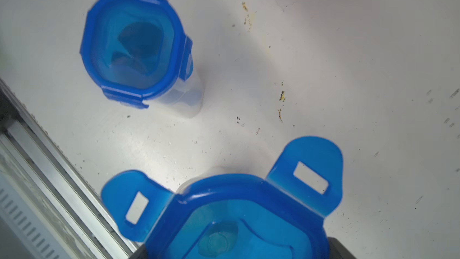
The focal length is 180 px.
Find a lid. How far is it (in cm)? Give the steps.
Position in the image: (135, 48)
Edge pixels: (92, 78), (175, 12)
Size in the image = sqrt((175 - 92)**2 + (78 - 12)**2) = 106 px
Actual size ~ 8.3 cm
Distance = focal length * actual size / size in the image = 180 * 8.3 / 106 = 14.1 cm
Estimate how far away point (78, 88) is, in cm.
29.9
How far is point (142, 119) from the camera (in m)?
0.30
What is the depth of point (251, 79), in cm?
29.8
